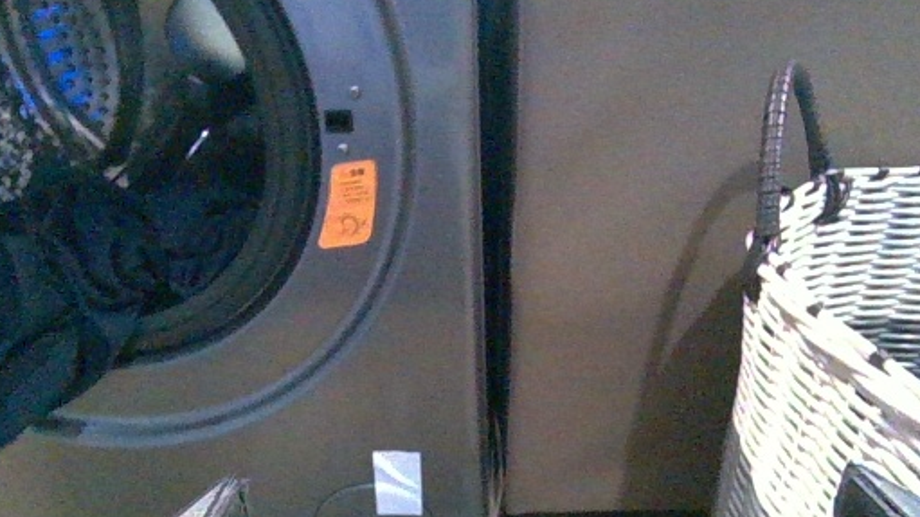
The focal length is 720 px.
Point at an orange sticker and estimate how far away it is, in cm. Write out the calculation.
Pixel: (348, 227)
Edge pixels: (327, 201), (376, 208)
Size in the image = sqrt((376 - 327)^2 + (208 - 201)^2) = 49 px
Actual size: about 2.8 cm
Distance from the camera = focal length * actual size / size in the image = 720 * 2.8 / 49 = 41.1 cm
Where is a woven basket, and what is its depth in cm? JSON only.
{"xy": [892, 317], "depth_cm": 43.3}
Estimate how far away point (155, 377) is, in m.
0.496
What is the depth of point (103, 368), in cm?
49.1
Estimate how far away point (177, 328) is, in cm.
48.6
